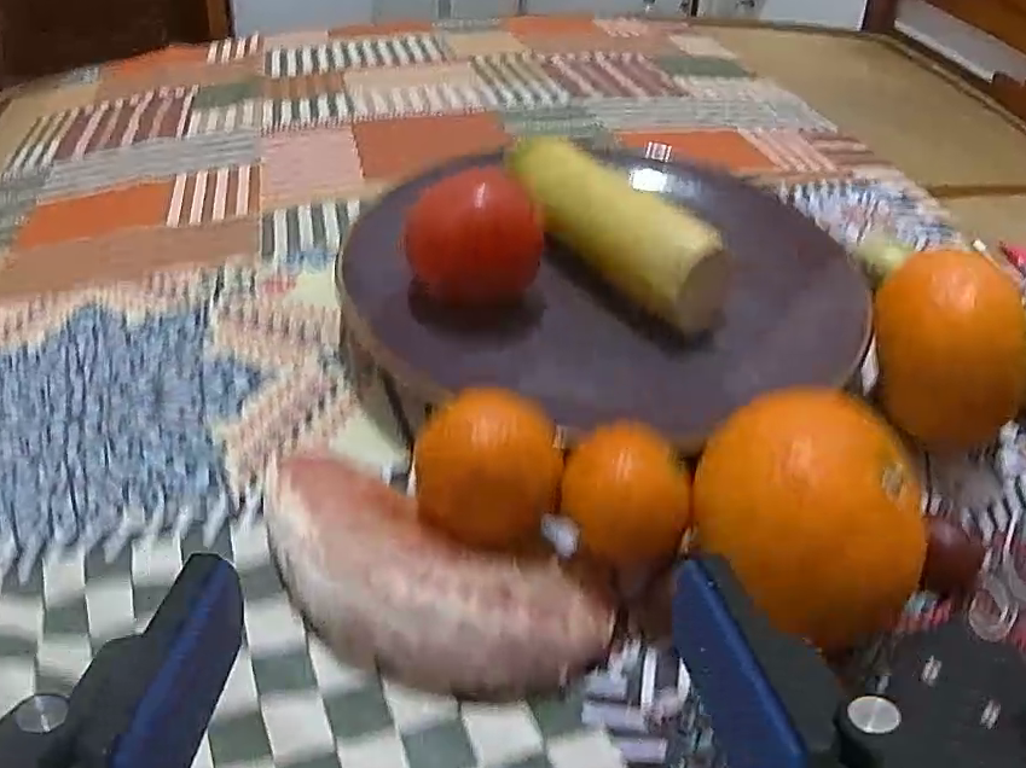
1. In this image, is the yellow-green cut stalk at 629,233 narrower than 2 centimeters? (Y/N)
N
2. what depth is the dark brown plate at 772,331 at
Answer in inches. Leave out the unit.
9.8
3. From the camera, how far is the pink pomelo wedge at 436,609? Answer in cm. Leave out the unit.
15.6
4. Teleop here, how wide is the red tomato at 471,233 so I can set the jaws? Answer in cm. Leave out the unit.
4.6
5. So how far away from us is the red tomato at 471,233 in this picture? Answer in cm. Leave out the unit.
23.4
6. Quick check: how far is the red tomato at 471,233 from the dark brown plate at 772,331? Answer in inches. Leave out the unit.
4.4
